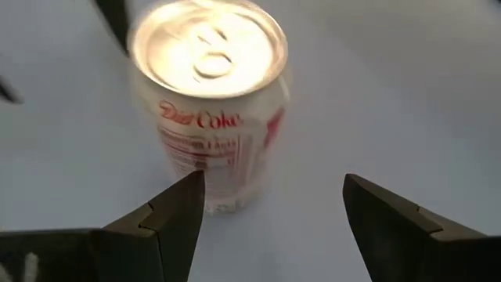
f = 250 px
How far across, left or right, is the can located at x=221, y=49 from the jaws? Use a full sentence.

The lateral shift required before the jaws line up with the can located at x=221, y=49 is 2.3 cm to the left.

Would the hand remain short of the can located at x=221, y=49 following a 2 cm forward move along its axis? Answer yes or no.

No

